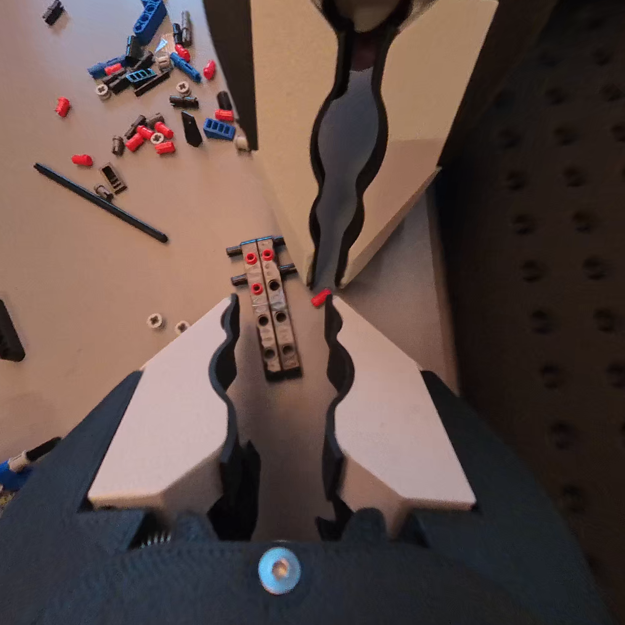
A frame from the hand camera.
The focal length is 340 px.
Is it the case that the long black axle located at 99,202 is closer to the camera than the black beam located at 1,327?
1: Yes 2: No
Answer: 2
Length of the straight line joining the black beam located at 1,327 and point 427,214?
1: 22.1 cm 2: 11.4 cm
Answer: 1
Compared with the dark studded baseplate located at 578,281, is point 226,250 closer to the camera?
1: No 2: Yes
Answer: 1
Could you estimate how far point 102,464 is from the camera?
1: 6.3 cm 2: 11.2 cm
Answer: 1
Which object lies further away from the lens, point 17,333 or point 349,453?
1: point 349,453 2: point 17,333
Answer: 2
Calculate the distance from the dark studded baseplate located at 578,281 to the long black axle located at 99,202.
1: 23.1 cm 2: 13.3 cm
Answer: 1
Which has the lower depth value, point 291,382 or point 252,192?
1: point 252,192 2: point 291,382
Answer: 2
I need to know if point 427,214 is closer than 8.3 cm to the camera.
1: No 2: Yes
Answer: 1
